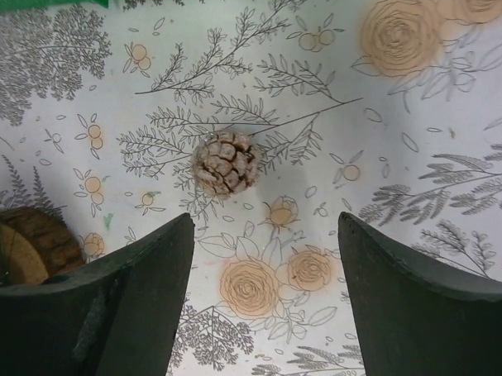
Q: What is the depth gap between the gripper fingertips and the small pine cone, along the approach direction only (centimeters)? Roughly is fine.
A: 4 cm.
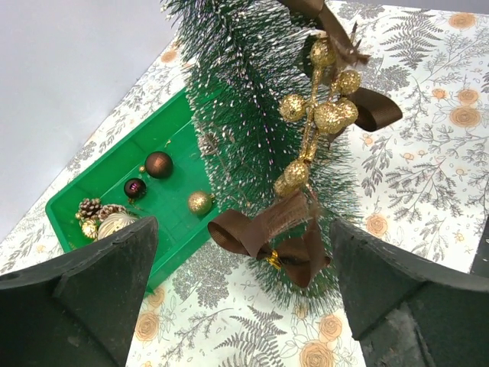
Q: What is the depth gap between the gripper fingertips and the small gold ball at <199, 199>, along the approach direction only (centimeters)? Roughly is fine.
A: 20 cm.
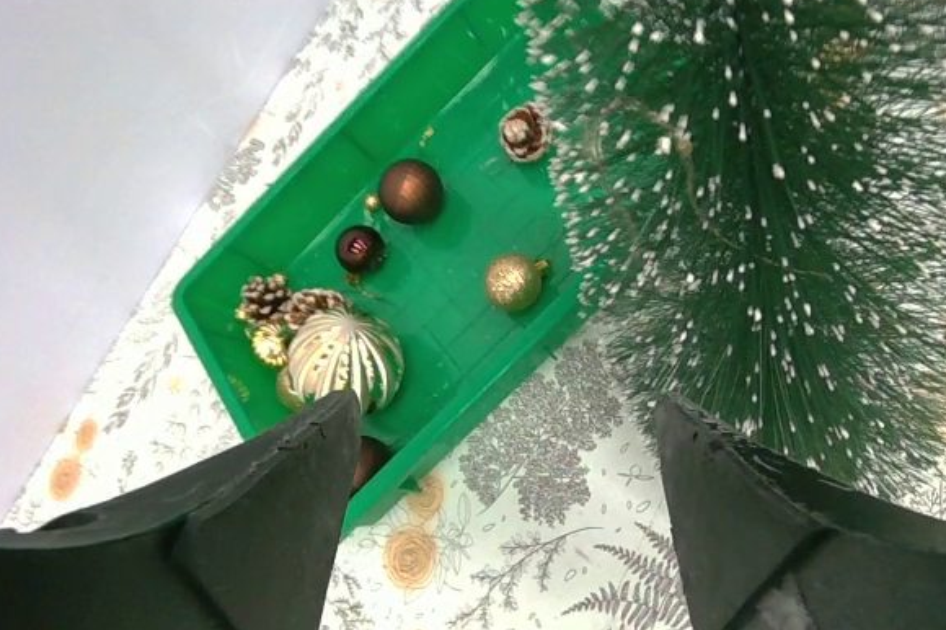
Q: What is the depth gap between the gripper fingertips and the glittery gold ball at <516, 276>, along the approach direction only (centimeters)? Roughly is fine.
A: 20 cm.
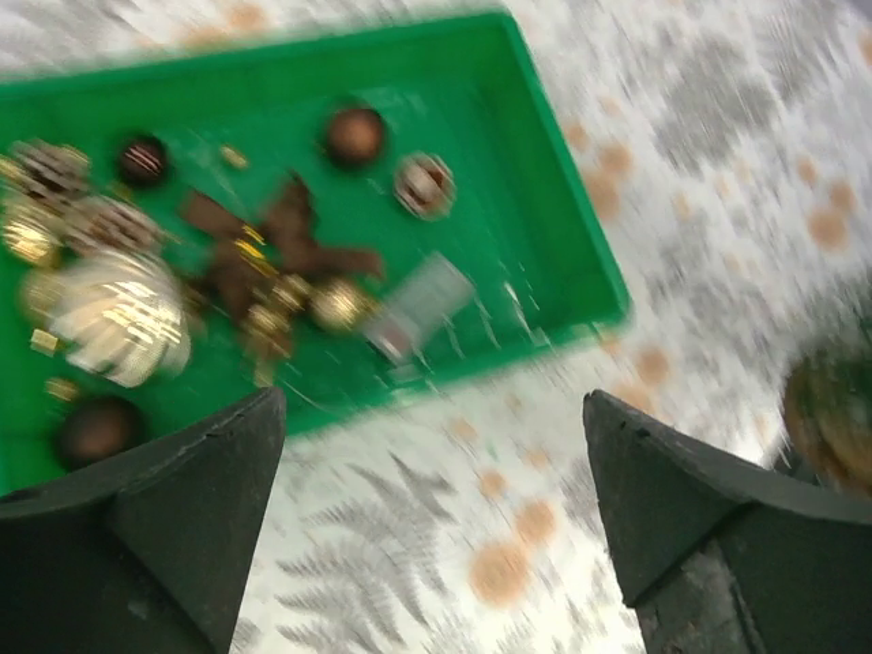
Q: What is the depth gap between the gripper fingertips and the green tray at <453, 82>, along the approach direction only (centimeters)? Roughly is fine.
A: 34 cm.
